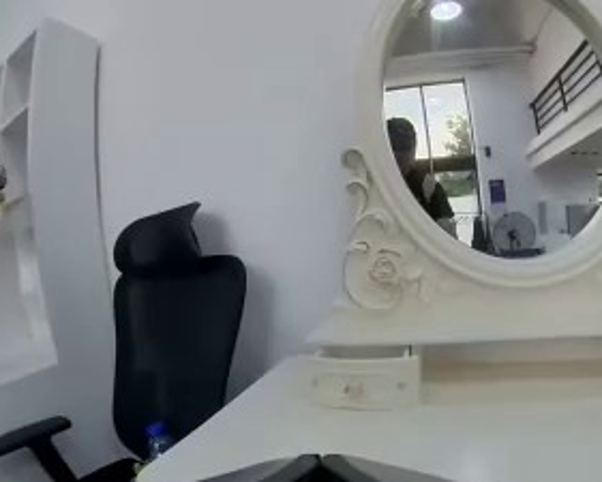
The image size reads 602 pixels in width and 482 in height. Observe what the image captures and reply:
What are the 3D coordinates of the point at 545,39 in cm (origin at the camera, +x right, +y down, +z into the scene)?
(45.0, -41.0, 49.5)

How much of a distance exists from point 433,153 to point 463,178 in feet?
0.241

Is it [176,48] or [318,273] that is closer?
[318,273]

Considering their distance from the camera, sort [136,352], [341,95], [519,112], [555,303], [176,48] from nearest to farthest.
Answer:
[555,303] < [519,112] < [341,95] < [136,352] < [176,48]

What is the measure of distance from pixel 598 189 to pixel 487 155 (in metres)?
0.217

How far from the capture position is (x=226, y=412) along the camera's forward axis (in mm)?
448

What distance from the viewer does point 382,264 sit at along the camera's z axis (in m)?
0.561

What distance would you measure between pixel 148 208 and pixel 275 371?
0.643 meters

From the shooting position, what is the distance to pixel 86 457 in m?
0.835

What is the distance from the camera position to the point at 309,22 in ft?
2.329

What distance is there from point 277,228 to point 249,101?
1.052 ft

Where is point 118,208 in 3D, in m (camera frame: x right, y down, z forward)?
(-0.600, -0.120, 1.027)

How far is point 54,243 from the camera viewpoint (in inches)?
36.12

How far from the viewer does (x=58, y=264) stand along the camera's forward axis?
92.1 centimetres

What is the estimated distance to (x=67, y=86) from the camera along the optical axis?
99.4cm

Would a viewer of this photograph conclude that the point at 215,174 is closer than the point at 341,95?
No

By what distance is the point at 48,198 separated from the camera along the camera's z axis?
91.5 centimetres

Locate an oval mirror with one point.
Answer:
[502,114]
